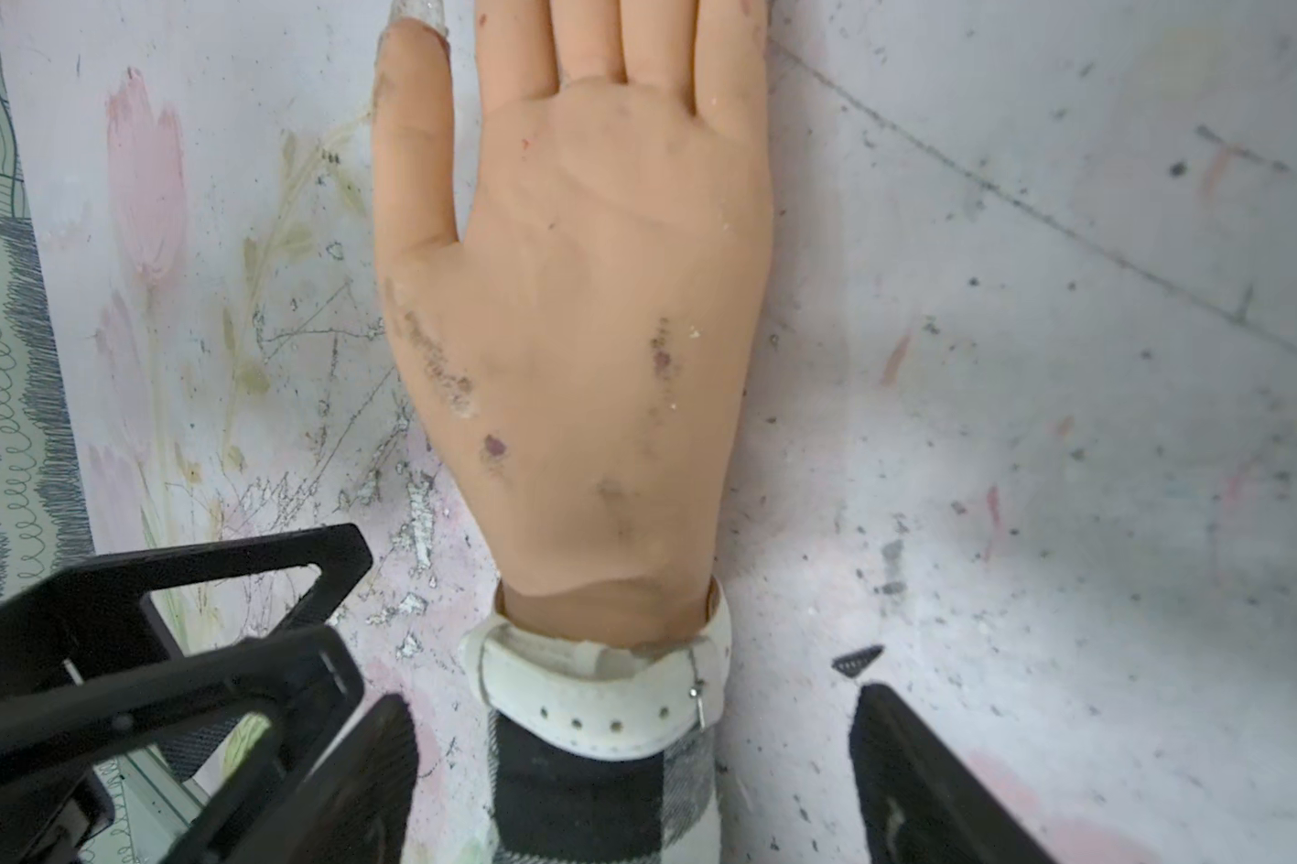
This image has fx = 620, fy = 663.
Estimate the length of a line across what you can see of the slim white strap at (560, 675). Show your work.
Physical span ≈ 5.4 cm
Edge pixels: (469, 679), (727, 669)
Apparent span = √((727 − 469)² + (679 − 669)²) = 258 px
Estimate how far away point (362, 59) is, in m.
0.209
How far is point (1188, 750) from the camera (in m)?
0.104
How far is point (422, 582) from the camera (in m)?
0.231
